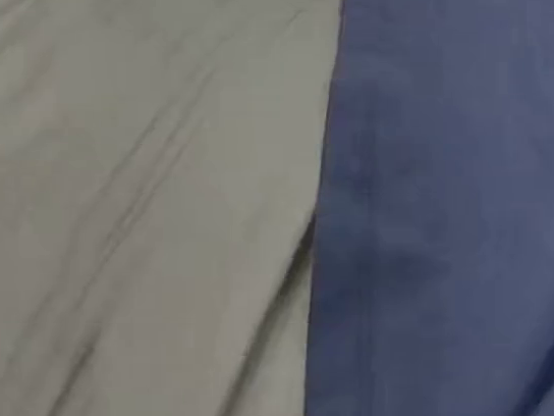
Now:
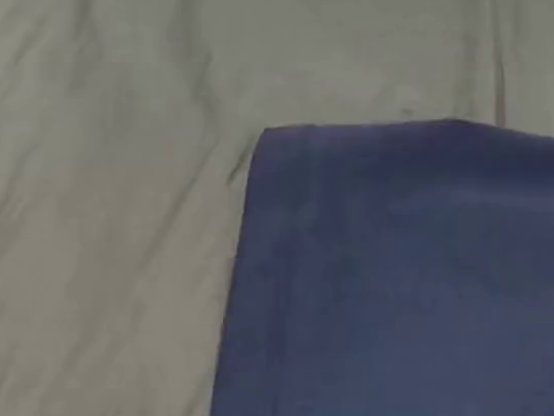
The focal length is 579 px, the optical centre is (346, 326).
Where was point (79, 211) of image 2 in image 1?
out of view
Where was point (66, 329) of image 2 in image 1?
[211, 1]
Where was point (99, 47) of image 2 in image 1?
out of view
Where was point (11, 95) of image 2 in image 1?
out of view
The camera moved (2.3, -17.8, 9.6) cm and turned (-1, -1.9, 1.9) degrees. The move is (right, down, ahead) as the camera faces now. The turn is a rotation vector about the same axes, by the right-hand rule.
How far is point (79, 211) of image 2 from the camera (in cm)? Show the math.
Match in image 1: out of view, so can't triangulate
Depth by eye: about 20.0 cm
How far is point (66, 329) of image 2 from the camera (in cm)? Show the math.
Match in image 1: (211, 1)
Lens distortion: too large to triangulate
Depth by eye: about 17.8 cm
